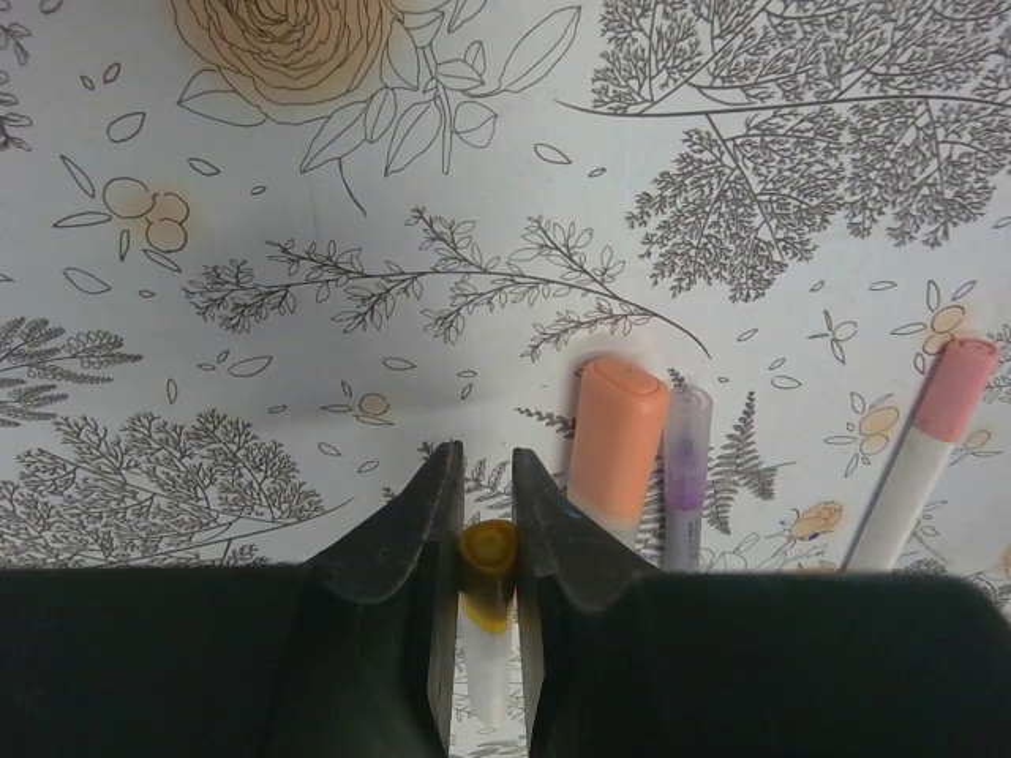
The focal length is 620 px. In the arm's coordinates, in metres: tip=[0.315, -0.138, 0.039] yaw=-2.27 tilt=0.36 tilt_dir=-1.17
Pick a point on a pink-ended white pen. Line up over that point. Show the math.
Pink-ended white pen: at (967, 363)
Going straight down, the gripper lands at: (487, 459)
Gap right in the image ≈ 0.142 m
Gap up in the image ≈ 0.006 m
Image right, in the arm's axes = (cos(yaw), sin(yaw)) = (cos(-2.27), sin(-2.27)) = (-0.644, -0.765)
Image up, in the arm's axes = (-sin(yaw), cos(yaw)) = (0.765, -0.644)
Move = gap right * image right + gap up * image up = 0.142 * (-0.644, -0.765) + 0.006 * (0.765, -0.644) = (-0.087, -0.112) m
Goal = tip + move = (0.315, -0.138) + (-0.087, -0.112) = (0.228, -0.250) m
Distance to move = sqrt((-0.087)^2 + (-0.112)^2) = 0.142 m
Lined up already (within 0.02 m)? 0.142 >= 0.02, so no
